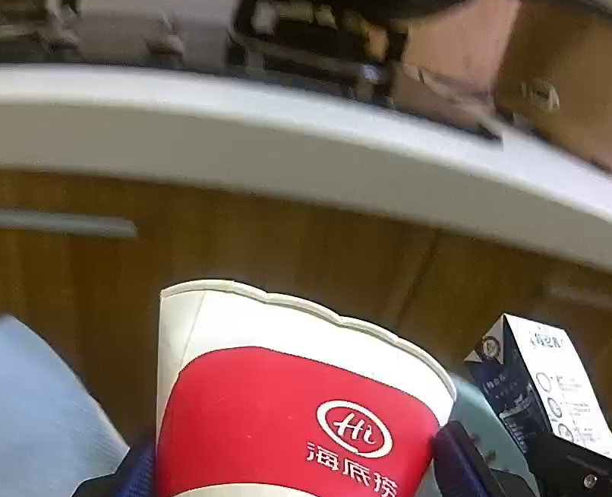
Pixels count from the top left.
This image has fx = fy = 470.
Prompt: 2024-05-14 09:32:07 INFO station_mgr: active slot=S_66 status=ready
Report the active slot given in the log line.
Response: S_66

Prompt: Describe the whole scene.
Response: A red and white paper cup with a Hi logo and Chinese characters is in the foreground, near dark gripper parts. A dark blue and white carton is to the right, and something light blue is at the left. Behind them are brown cabinets under a white counter, with a dark stove and a brown cardboard-colored box on top.

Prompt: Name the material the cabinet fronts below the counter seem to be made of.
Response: Wood or wood-look panels

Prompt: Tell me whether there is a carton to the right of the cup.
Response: Yes, there is.

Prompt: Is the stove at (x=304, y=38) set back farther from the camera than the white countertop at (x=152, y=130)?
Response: Yep

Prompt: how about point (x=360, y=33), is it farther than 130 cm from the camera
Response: Nope

